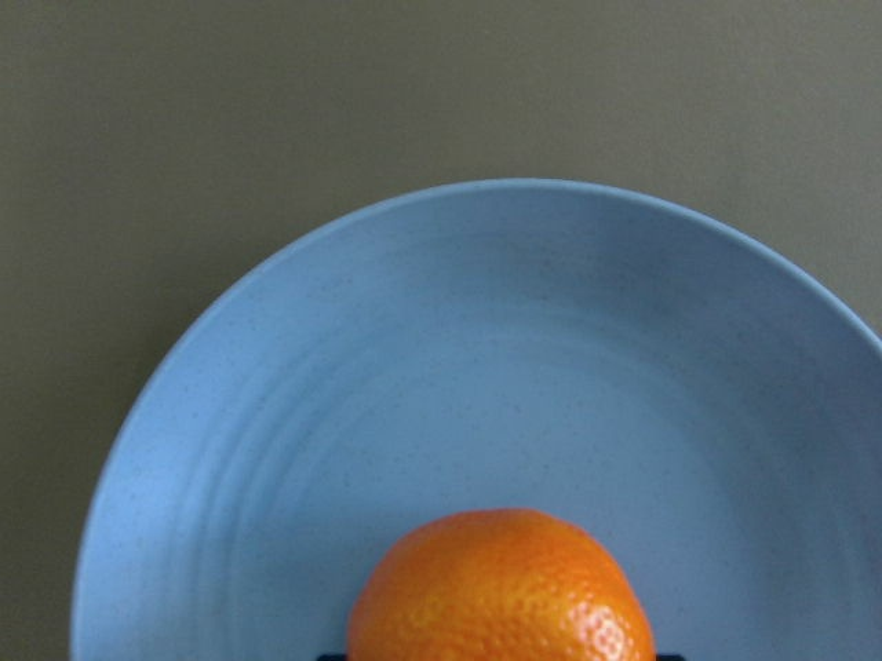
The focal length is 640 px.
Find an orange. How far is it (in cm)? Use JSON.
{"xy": [485, 584], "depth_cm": 12.3}
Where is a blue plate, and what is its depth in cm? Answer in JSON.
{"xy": [580, 351], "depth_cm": 18.2}
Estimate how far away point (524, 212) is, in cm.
16.5
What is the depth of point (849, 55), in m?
0.19
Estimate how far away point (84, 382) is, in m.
0.20
